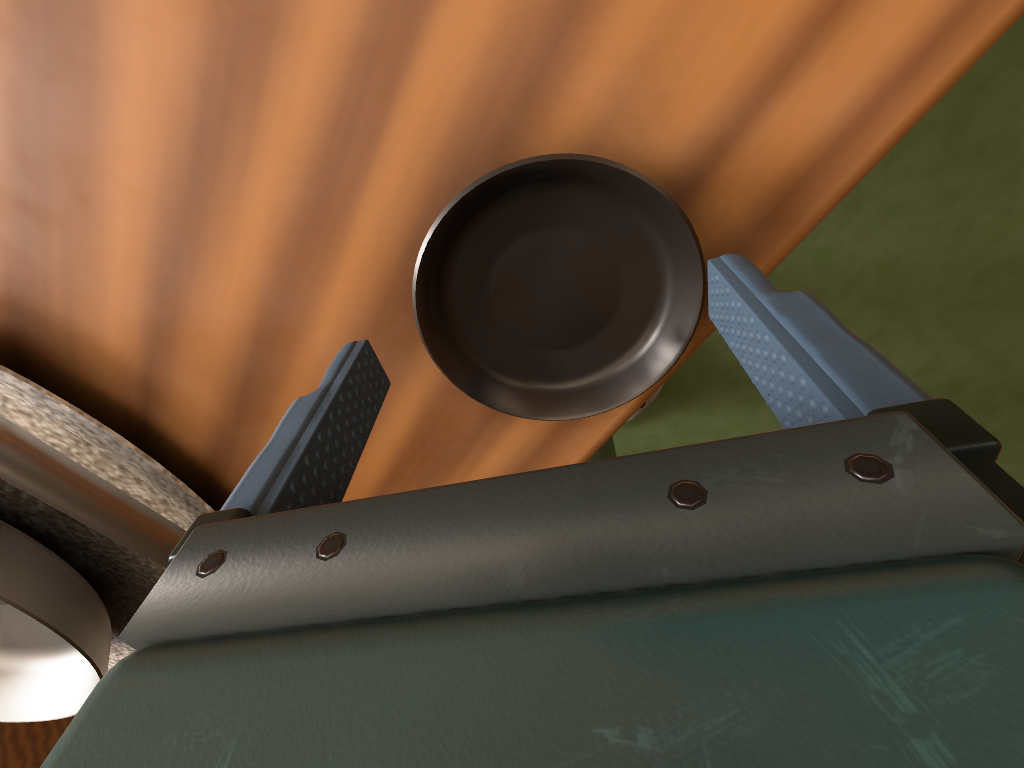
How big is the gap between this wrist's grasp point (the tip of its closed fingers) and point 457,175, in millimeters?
60

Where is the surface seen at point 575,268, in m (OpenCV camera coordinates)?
(0.024, -0.043, 0.170)

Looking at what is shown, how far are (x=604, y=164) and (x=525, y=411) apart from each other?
0.326 ft

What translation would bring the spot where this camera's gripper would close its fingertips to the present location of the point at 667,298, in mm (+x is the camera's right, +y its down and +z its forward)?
(52, -13, 20)

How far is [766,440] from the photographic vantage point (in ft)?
0.200

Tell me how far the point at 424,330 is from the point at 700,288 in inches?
3.92

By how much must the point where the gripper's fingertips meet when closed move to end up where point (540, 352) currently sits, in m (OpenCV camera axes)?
(0.005, 0.005, 0.041)

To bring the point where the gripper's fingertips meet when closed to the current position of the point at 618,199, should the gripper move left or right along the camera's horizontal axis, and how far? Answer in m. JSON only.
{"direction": "right", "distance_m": 0.029}

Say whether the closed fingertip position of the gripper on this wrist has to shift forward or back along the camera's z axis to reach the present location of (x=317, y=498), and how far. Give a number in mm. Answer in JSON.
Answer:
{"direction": "back", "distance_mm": 38}

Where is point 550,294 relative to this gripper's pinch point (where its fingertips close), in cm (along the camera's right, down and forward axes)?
(0.8, -1.6, 2.5)

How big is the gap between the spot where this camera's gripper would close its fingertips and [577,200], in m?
0.046

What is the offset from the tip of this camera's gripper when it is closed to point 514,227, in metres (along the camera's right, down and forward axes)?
(-0.006, -0.037, 0.010)

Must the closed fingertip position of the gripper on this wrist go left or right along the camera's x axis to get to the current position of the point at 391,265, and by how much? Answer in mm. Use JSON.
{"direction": "left", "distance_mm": 54}

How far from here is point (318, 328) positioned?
197 millimetres

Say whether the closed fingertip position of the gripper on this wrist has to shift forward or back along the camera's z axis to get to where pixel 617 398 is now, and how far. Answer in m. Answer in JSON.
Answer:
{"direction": "forward", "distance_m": 0.037}

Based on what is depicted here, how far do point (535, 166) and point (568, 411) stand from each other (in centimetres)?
9.8

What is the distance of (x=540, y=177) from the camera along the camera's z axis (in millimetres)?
146

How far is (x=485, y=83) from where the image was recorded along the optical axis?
14.3 cm

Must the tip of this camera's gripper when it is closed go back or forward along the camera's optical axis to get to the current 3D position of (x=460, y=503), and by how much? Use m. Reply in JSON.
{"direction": "back", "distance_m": 0.085}

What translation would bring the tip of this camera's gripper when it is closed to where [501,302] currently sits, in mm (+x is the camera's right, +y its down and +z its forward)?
(-11, -13, 28)
